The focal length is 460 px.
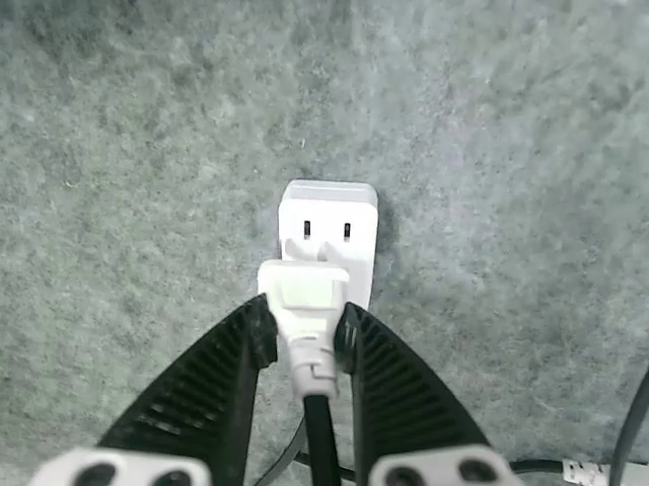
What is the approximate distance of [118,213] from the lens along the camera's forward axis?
0.165 meters

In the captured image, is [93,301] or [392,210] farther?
[93,301]

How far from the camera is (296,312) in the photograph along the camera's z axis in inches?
4.79

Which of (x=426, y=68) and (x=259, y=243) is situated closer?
(x=426, y=68)

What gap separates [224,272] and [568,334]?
0.441 ft

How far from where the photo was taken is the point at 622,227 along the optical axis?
0.155m

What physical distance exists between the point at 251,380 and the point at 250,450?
0.134 m

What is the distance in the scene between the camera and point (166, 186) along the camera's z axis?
0.159 metres

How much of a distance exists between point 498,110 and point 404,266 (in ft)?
0.201

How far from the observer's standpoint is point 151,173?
0.157 metres

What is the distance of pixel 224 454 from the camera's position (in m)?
0.080

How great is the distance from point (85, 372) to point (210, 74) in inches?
5.75

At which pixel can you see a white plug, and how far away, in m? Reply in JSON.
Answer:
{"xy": [302, 289], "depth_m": 0.126}

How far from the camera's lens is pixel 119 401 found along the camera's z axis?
0.694ft

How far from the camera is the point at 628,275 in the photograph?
0.537 ft

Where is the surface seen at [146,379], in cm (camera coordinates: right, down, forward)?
(-8.3, 6.0, 20.4)

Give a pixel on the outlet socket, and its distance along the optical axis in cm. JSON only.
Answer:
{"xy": [327, 208], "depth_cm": 13.7}

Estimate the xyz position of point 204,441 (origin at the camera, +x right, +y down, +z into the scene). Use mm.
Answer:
(-23, 35, 81)

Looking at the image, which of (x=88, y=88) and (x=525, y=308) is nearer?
(x=88, y=88)
